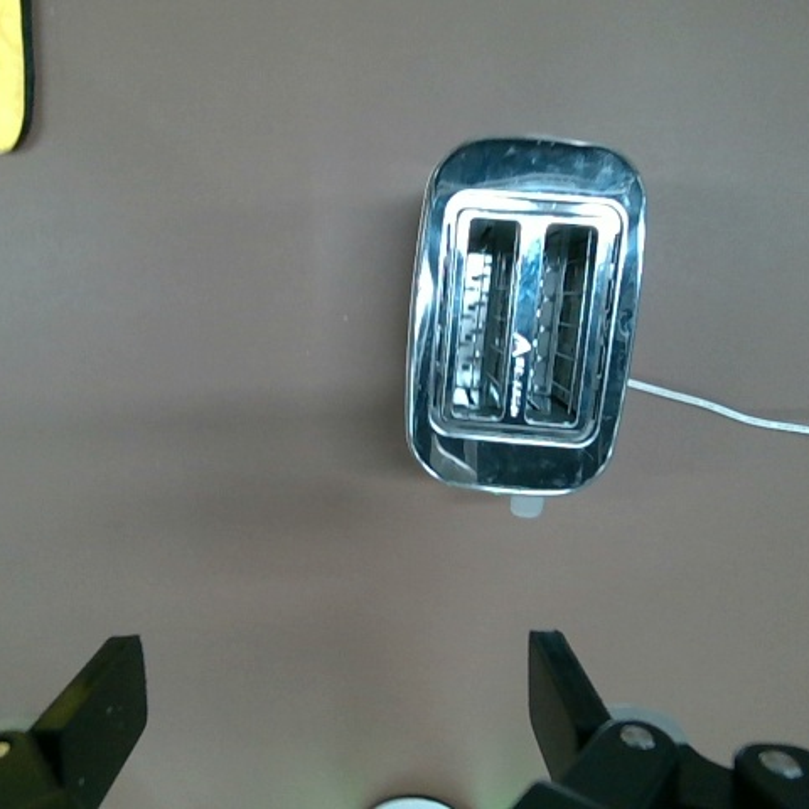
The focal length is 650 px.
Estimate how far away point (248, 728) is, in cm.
71.8
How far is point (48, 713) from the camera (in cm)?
11.7
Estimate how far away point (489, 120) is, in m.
0.607
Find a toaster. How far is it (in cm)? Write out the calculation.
Pixel: (528, 363)
Endpoints: (506, 492), (540, 138)
Span in pixels = √((540 - 506)² + (492 - 138)²) = 356 px
Real span ≈ 24.5 cm
Distance = focal length × real span / span in pixels = 650 × 24.5 / 356 = 44.7 cm
